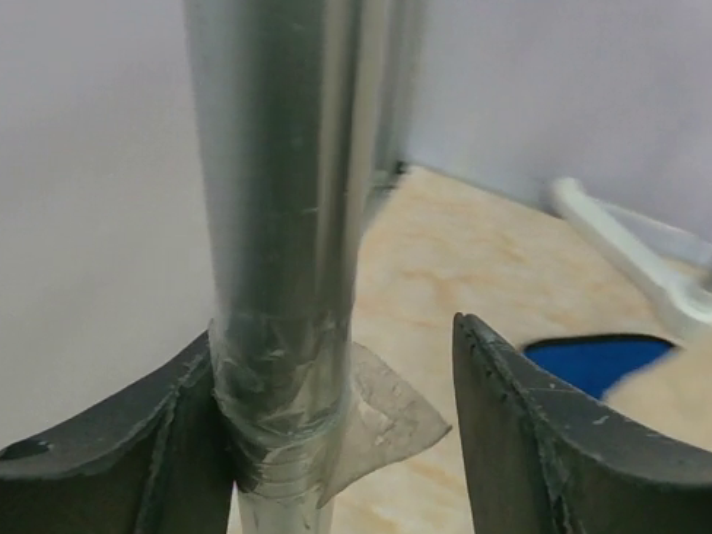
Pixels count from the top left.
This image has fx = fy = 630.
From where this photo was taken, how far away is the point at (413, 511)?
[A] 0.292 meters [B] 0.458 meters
B
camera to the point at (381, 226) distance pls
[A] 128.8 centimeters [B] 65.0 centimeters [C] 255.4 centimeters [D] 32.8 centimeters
B
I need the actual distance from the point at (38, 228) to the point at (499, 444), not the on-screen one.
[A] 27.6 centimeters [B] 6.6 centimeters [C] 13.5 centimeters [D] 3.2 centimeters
A
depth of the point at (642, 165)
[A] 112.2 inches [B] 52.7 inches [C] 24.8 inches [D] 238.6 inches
C
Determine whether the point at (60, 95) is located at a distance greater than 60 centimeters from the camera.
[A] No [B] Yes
A
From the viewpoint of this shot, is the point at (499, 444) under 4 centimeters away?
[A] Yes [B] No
B
